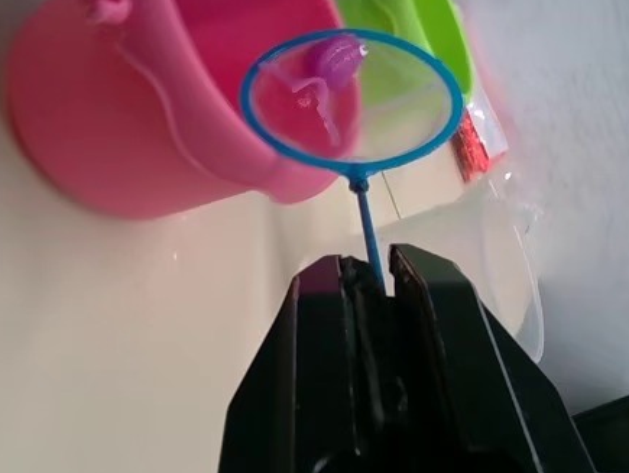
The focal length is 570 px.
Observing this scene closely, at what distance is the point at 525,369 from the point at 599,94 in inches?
31.52

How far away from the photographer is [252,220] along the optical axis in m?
0.320

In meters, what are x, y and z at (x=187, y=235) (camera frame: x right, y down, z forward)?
(-0.061, -0.001, 0.274)

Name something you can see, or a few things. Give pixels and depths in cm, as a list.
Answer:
- pink fish (336, 55): 18.7 cm

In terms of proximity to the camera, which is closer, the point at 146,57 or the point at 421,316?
the point at 421,316

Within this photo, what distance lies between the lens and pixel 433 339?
65mm

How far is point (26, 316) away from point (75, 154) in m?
0.060

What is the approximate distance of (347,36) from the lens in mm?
186

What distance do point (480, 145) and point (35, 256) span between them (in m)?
0.551

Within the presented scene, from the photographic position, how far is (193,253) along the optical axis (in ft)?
0.904

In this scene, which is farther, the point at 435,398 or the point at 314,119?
the point at 314,119

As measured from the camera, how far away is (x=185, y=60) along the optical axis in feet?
0.542

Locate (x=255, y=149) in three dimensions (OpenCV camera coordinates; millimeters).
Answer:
(-19, -28, 182)

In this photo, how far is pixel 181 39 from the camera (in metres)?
0.164

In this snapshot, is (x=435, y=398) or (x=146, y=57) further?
(x=146, y=57)

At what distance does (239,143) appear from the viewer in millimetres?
179

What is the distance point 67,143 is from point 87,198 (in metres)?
0.027

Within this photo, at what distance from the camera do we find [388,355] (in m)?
0.070
